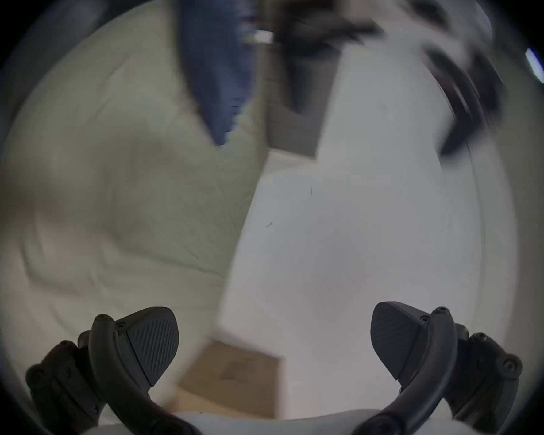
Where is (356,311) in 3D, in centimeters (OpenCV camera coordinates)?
(58.9, 64.6, 100.8)

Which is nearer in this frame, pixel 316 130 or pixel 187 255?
pixel 187 255

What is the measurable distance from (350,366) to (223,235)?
1276mm

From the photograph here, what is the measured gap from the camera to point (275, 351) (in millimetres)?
968

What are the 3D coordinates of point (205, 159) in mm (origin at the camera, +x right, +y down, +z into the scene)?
(-202, -179, 491)

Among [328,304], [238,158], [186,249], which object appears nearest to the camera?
[186,249]

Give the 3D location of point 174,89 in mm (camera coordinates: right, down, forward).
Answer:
(-198, -264, 258)

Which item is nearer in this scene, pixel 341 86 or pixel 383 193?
pixel 383 193

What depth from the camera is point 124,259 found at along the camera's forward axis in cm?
27.8

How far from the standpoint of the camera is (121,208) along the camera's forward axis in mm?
254

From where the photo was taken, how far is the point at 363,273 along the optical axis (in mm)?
1091

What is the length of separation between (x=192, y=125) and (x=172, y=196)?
0.608 feet

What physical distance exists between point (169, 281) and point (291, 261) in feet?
2.747

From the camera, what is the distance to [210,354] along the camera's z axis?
84.0 centimetres

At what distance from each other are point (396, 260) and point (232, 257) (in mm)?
1221

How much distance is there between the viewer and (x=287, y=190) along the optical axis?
4.301ft

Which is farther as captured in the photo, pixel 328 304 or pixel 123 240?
pixel 328 304

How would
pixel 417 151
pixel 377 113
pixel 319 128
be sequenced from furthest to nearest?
pixel 377 113 > pixel 417 151 > pixel 319 128

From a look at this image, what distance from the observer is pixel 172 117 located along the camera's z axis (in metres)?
0.300

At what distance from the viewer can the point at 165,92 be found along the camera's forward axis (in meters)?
0.243

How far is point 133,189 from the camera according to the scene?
27.2 centimetres

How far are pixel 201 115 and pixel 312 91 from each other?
1.966 ft

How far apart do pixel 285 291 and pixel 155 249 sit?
0.913 meters
